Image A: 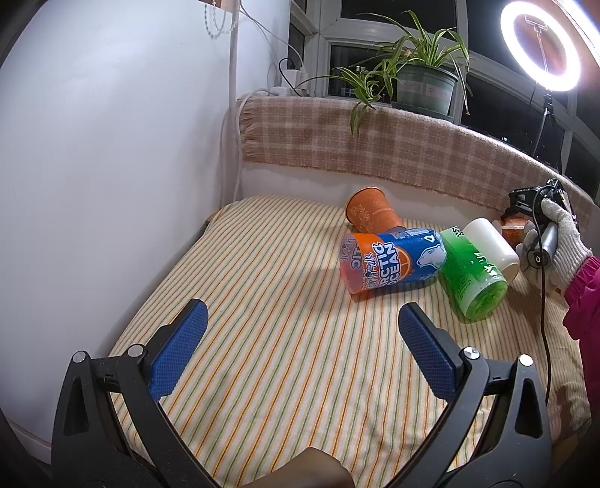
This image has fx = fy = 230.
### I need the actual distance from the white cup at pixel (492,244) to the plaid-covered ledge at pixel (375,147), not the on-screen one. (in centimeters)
approx. 25 cm

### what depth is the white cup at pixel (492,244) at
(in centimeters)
approx. 23 cm

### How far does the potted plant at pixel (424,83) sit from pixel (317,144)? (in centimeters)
approx. 27 cm

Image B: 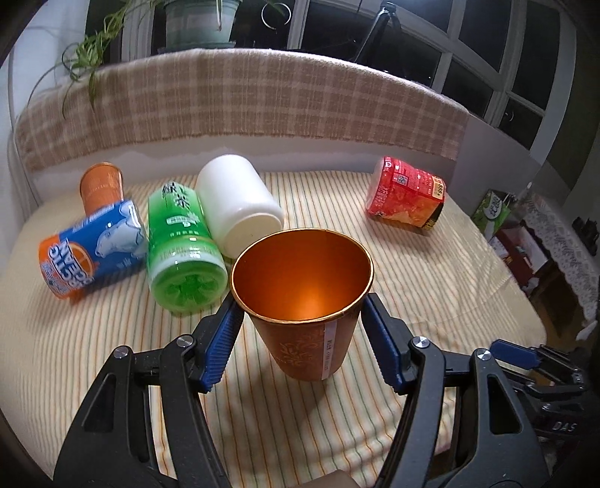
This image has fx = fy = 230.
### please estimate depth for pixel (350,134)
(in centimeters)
approx. 35 cm

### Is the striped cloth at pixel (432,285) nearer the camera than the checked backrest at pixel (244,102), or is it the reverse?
the striped cloth

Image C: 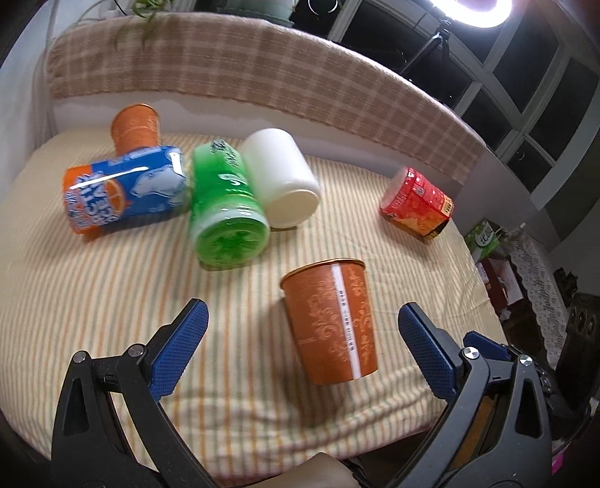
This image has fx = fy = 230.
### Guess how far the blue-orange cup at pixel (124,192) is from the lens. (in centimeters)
approx. 15 cm

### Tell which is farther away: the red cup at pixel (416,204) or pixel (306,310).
the red cup at pixel (416,204)

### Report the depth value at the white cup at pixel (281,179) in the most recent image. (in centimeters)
approx. 20 cm

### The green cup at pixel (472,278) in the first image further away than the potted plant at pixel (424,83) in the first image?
no

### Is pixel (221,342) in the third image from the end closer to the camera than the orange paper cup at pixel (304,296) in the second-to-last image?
no

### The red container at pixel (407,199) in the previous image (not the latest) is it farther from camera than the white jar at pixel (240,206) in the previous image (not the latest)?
yes

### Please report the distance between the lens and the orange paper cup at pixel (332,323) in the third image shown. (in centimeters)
approx. 14 cm

